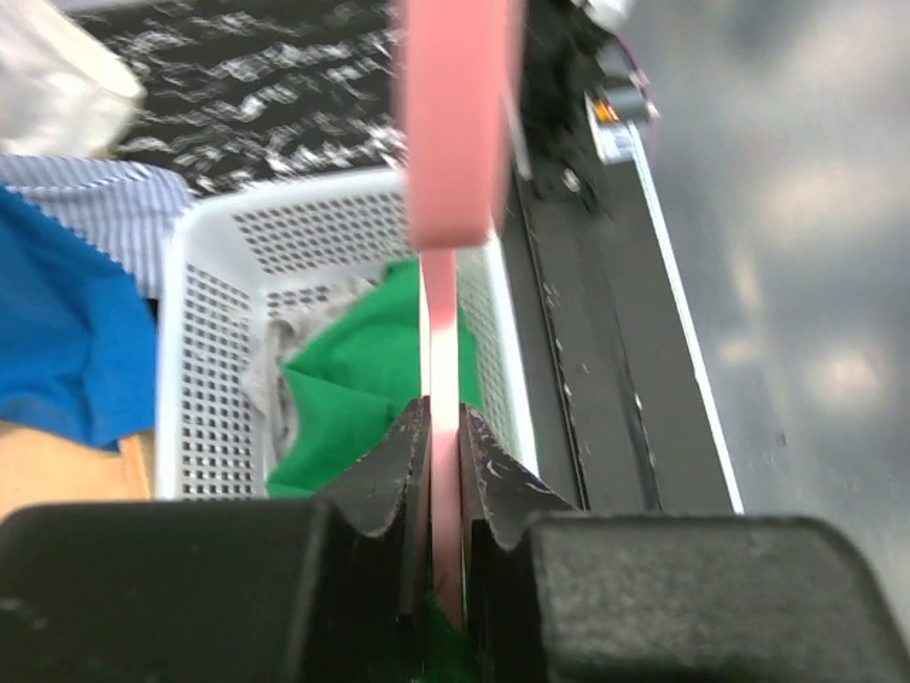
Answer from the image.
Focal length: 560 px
**Question:** From the wrist camera, does the blue towel @ (77, 327) show up left or right of the gripper?
**Answer:** left

**Question:** How far ahead of the fingertips is the basket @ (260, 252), measured along the gripper's pointing direction? Use cm.
**Answer:** 30.7

**Question:** Determine the left-right offset of the basket from the fingertips. Use cm. Count right as positive.
**Answer:** -17.8

**Question:** if the hand moves 10 cm straight ahead, does it still fall short of the blue towel @ (77, 327)
Return a boolean.
**Answer:** true

